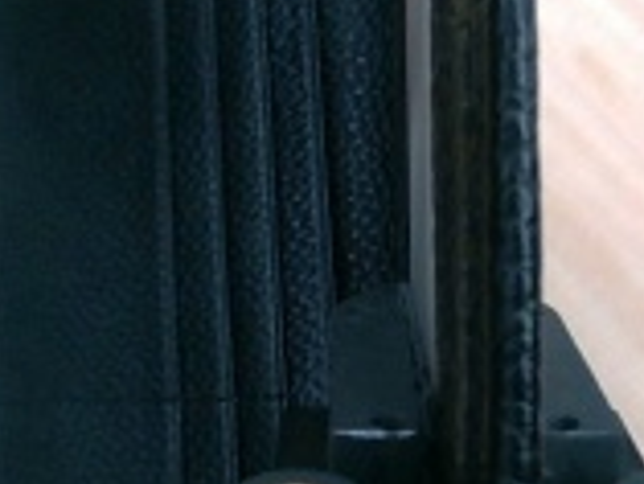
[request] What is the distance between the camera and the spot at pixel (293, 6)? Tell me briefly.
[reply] It's roughly 15.0 centimeters from the lens.
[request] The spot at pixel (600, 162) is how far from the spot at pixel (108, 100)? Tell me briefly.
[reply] 18.7 centimeters or so.
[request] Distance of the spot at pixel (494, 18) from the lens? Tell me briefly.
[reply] I'd estimate 6.9 centimeters.
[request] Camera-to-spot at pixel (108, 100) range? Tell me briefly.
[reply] About 16.7 centimeters.
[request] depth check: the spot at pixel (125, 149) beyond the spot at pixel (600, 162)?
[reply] nope
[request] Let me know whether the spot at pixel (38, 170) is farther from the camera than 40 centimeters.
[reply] nope
